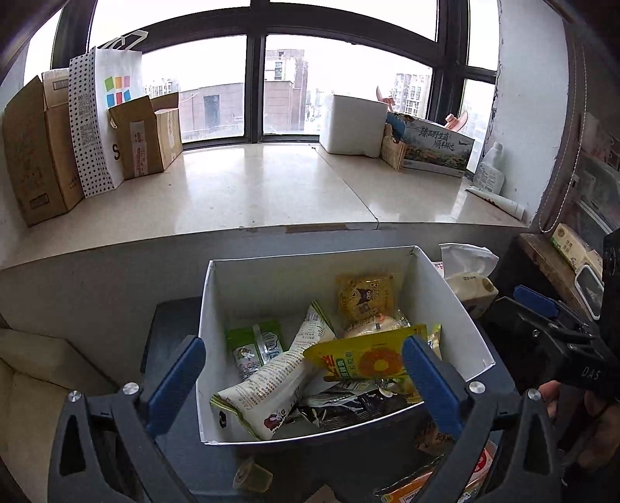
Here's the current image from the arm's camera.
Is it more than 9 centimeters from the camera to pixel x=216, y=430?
Yes
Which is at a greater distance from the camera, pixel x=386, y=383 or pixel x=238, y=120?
pixel x=238, y=120
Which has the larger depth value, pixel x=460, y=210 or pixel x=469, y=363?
pixel x=460, y=210
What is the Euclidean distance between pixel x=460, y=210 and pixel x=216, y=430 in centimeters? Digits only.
57.2
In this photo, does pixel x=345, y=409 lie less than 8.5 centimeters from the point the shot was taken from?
No
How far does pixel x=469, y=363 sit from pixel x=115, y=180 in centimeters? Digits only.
77.8
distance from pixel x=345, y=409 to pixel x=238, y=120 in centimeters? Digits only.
84.1
